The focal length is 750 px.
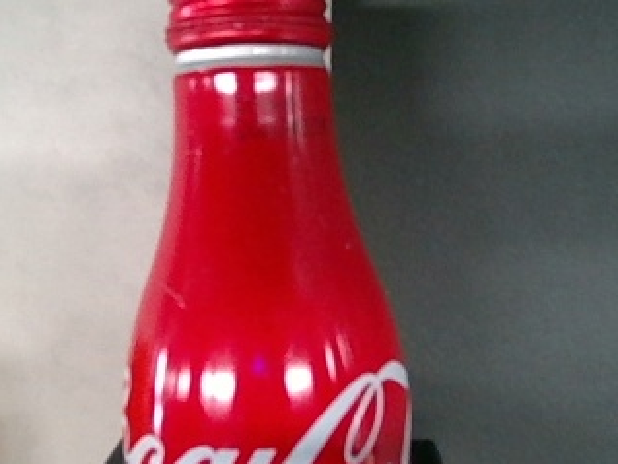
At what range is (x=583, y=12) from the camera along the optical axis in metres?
0.177

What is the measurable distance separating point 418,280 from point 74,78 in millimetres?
98

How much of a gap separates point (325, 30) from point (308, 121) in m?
0.017

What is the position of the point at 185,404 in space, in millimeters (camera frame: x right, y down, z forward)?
(-19, 26, 113)

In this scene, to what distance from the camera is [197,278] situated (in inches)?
4.55

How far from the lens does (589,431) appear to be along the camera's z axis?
0.194 m

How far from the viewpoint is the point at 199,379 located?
0.113 m

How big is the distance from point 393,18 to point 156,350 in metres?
0.102

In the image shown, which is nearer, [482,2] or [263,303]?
[263,303]

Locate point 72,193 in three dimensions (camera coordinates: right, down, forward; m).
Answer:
(-0.058, -0.010, 0.184)

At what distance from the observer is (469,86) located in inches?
7.09

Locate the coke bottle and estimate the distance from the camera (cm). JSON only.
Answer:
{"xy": [267, 393], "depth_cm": 11.0}

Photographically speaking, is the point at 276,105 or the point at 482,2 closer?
the point at 276,105

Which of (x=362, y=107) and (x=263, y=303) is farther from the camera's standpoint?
(x=362, y=107)

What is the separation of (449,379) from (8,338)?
0.113 meters

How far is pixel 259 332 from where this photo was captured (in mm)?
111

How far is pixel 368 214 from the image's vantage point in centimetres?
18.5

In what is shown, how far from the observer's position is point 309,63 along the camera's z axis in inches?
4.73
